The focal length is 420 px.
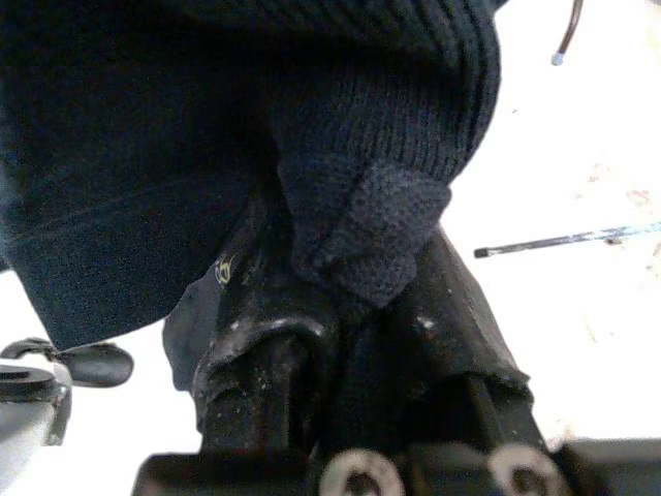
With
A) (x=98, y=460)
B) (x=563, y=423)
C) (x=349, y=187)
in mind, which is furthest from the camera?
(x=563, y=423)

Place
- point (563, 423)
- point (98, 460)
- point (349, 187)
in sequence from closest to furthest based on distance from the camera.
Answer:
1. point (349, 187)
2. point (98, 460)
3. point (563, 423)

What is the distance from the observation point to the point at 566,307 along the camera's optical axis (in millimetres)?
921

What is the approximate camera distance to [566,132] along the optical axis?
0.987 metres

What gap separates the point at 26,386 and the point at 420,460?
1.642ft

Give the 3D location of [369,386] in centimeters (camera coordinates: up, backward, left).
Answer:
(-2.0, -5.9, -0.5)

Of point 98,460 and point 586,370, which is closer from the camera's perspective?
point 98,460

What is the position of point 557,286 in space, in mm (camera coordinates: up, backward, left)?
(-98, -923, -500)

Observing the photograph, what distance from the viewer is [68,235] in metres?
0.093

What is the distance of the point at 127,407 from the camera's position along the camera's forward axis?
0.644 metres

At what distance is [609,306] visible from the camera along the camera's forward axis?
0.954m

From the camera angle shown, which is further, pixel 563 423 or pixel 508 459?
pixel 563 423

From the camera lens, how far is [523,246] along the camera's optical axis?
800 mm

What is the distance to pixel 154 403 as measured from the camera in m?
0.655

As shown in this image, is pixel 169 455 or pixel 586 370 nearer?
pixel 169 455

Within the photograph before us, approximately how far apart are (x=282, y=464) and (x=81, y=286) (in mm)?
70

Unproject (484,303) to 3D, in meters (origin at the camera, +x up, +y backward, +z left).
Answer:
(-0.009, -0.060, -0.022)

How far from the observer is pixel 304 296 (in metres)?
0.056

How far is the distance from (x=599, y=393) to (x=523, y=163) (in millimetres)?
531

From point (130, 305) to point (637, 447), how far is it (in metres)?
0.105

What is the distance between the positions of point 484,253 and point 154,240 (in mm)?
839

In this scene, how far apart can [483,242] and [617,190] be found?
1.327ft

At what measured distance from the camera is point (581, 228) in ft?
3.144
